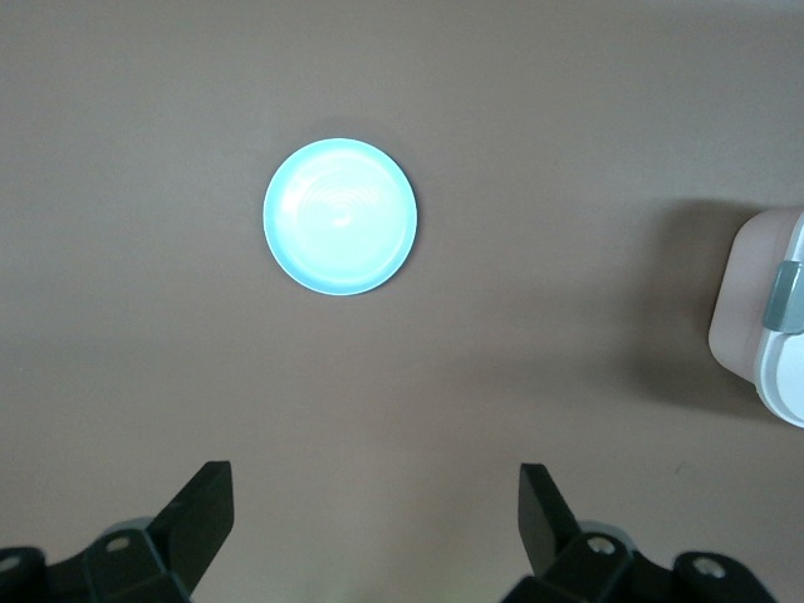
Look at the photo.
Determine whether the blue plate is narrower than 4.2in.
No
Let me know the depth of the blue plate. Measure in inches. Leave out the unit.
23.3
